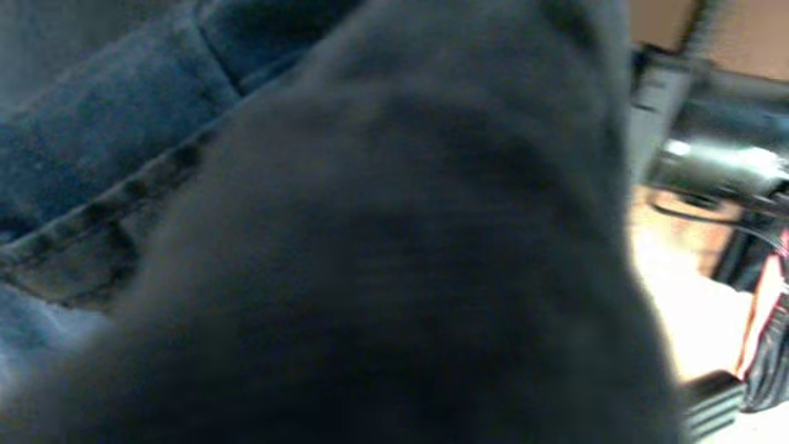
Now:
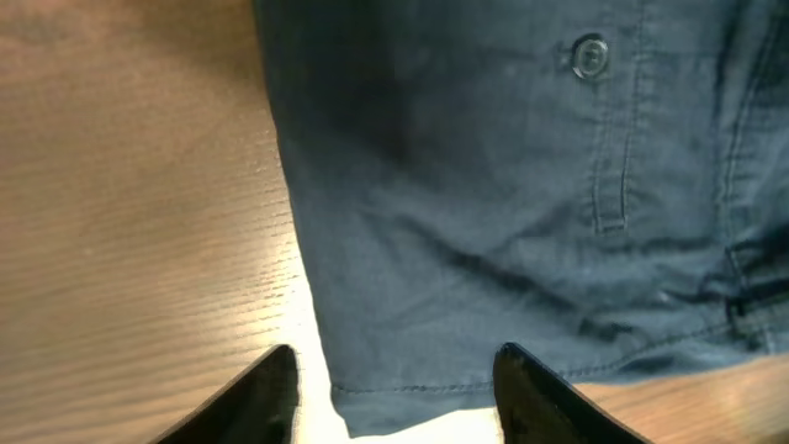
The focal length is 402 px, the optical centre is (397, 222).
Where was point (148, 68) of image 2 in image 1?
out of view
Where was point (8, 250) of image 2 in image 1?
out of view
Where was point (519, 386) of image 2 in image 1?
on the gripper
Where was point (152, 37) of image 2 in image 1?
out of view
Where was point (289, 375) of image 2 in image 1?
on the gripper
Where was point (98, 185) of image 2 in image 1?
out of view
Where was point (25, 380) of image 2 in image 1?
out of view
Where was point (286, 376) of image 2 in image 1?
on the gripper
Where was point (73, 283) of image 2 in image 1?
out of view
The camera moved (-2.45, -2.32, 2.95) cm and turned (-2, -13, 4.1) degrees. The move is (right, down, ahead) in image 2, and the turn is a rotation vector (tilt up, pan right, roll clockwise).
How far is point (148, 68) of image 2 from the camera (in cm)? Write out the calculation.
Match in image 1: out of view, so can't triangulate
Depth ≈ 15.6 cm
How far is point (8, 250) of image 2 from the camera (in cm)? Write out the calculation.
Match in image 1: out of view, so can't triangulate
Depth ≈ 16.8 cm
